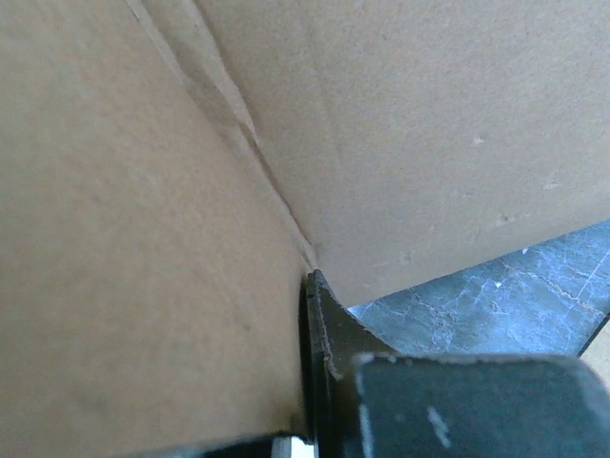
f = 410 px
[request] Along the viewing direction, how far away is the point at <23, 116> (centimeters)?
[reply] Somewhere near 4.5 cm.
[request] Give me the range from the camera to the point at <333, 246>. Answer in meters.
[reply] Depth: 0.158 m.
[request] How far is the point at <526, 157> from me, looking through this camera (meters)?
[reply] Depth: 0.143 m.
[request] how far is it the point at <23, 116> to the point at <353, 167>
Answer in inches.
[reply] 3.6 in or so.
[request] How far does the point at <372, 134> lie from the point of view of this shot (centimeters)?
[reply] It's 11.6 cm away.
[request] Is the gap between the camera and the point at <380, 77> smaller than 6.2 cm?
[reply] No.
